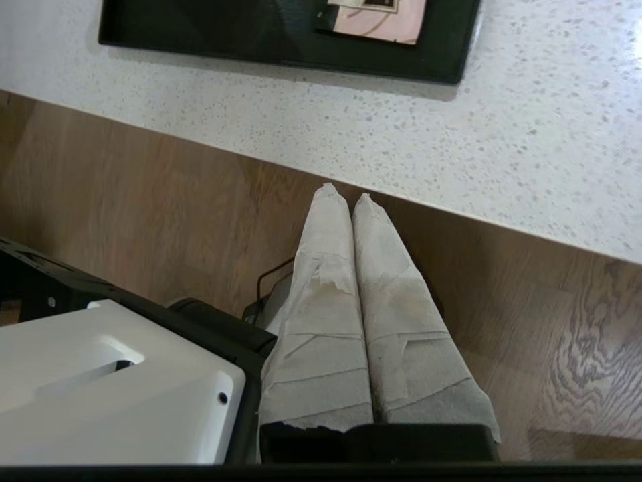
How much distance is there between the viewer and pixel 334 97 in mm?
328

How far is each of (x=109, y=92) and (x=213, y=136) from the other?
0.462ft

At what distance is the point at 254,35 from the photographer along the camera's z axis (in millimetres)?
353

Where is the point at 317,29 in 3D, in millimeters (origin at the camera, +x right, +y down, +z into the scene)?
(-3, -160, 326)

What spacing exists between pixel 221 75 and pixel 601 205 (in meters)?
0.304

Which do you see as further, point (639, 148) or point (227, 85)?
point (227, 85)

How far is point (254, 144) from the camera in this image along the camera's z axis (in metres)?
0.362

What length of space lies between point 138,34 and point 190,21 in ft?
0.208

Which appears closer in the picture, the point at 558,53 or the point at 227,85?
the point at 558,53

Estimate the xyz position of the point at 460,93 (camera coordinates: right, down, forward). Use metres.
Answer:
(0.093, -0.098, 0.289)

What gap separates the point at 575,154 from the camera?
0.864 feet

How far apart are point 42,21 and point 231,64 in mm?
263

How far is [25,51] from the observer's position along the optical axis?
0.479m

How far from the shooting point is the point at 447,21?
11.11 inches

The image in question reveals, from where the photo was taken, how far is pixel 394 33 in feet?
0.968

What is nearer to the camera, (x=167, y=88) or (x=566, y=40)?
(x=566, y=40)

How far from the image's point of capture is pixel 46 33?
46.2 centimetres
